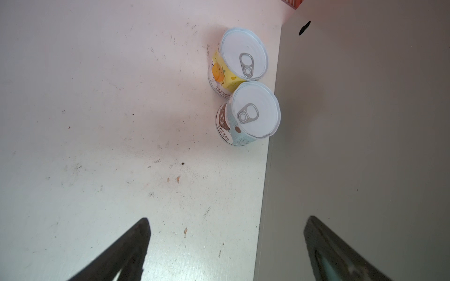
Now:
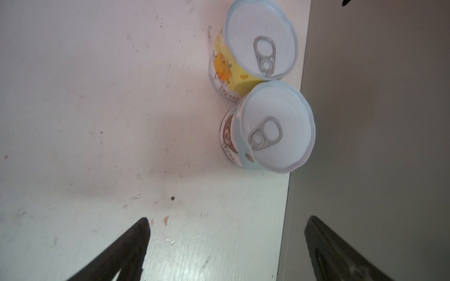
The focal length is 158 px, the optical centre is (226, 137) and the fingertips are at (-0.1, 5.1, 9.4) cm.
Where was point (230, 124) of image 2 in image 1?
[224, 109]
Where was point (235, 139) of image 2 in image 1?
[228, 118]
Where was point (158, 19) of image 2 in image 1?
[172, 38]
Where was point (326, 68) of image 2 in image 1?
[290, 76]
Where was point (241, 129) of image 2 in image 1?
[232, 110]
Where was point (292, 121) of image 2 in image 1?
[265, 107]
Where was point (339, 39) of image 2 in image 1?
[298, 57]
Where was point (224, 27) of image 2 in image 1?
[221, 46]
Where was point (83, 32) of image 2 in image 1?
[120, 45]
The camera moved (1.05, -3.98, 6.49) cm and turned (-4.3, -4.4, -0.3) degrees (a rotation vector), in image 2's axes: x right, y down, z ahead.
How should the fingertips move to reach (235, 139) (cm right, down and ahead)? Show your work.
In image 1: (228, 118)
Lens distortion: small
Without the rotation = (228, 118) rotated by (4.3, 4.4, 0.3) degrees = (240, 106)
Shift in y = 106 - 139 = -33 px
Pixels from centre = 106 - 137 = -31 px
Depth = (focal length * move down - pixels from centre * move ahead) / shift = (158 * (-3.98) - (-31) * 6.49) / (-33) = (-628.84 - (-201.19)) / (-33) = -427.65 / (-33) = 13.0 cm
Right of the camera = (x - centre x) * depth / focal length = (235 - 226) * 13.0 / 158 = 0.7 cm
Down from the camera = (y - centre y) * depth / focal length = (139 - 137) * 13.0 / 158 = 0.2 cm
Offset = (right, down, depth) - fingertips = (0.7, 0.2, 13.0) - (-0.1, 5.1, 9.4) = (0.8, -4.9, 3.6) cm
Would the fingertips close on that exact spot? no
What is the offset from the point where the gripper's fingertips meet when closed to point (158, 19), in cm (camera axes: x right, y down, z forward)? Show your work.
In image 1: (172, 38)
Lens distortion: small
Without the rotation = (172, 38) rotated by (4.3, 4.4, 0.3) degrees = (183, 23)
Shift in x = 183 - 158 = 25 px
Pixels from centre = 183 - 226 = -43 px
Depth = (focal length * move right - pixels from centre * move ahead) / shift = (158 * 1.05 - (-43) * 6.49) / 25 = (165.9 - (-279.07)) / 25 = 444.97 / 25 = 17.8 cm
Right of the camera ~ -7.7 cm
Down from the camera ~ -12.5 cm
Offset = (right, down, depth) - fingertips = (-7.7, -12.5, 17.8) - (-0.1, 5.1, 9.4) = (-7.6, -17.6, 8.4) cm
Would the fingertips close on that exact spot? no
